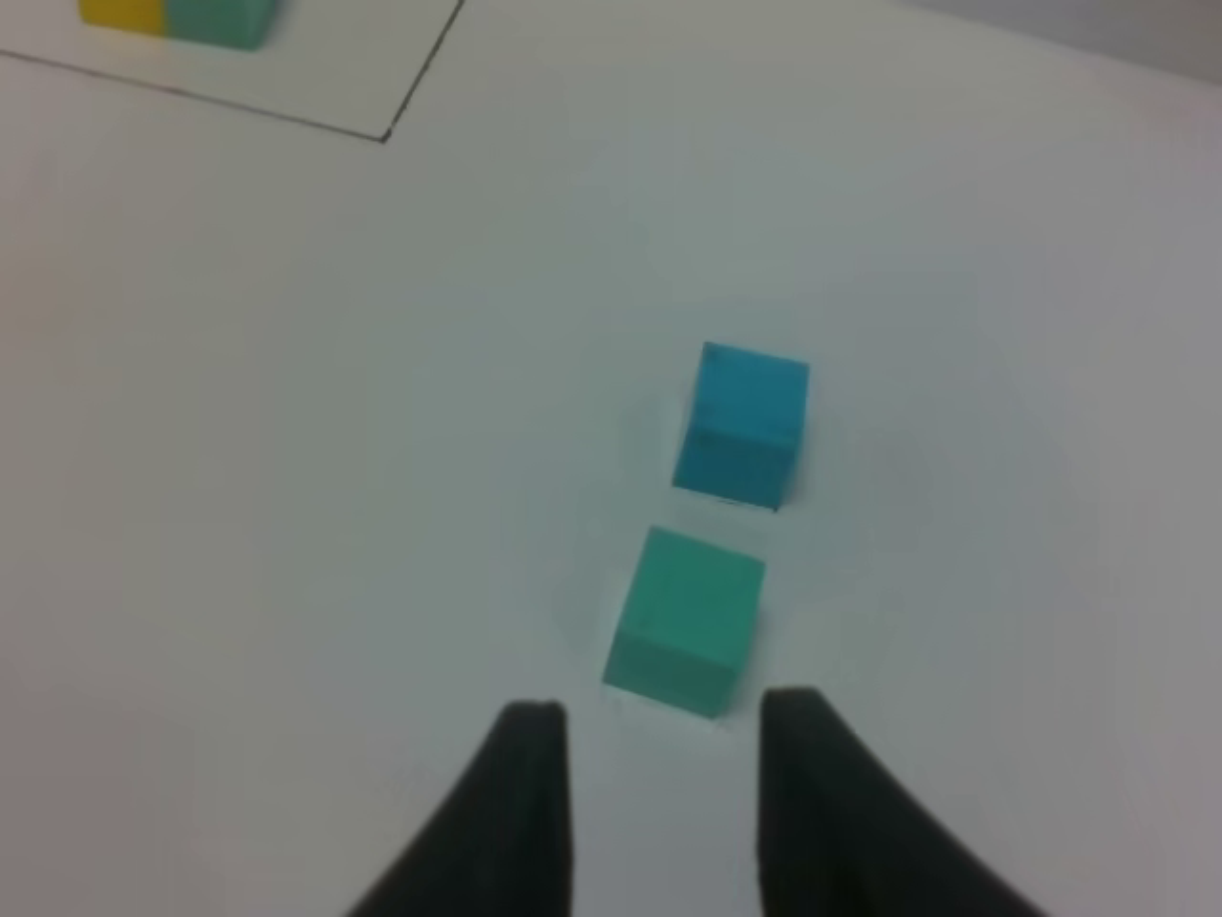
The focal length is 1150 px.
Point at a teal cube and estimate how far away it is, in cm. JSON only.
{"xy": [684, 619], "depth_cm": 35.8}
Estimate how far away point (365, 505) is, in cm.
41.0
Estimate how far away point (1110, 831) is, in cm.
36.9
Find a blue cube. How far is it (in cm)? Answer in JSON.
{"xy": [745, 426], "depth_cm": 40.5}
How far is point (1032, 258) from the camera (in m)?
0.542
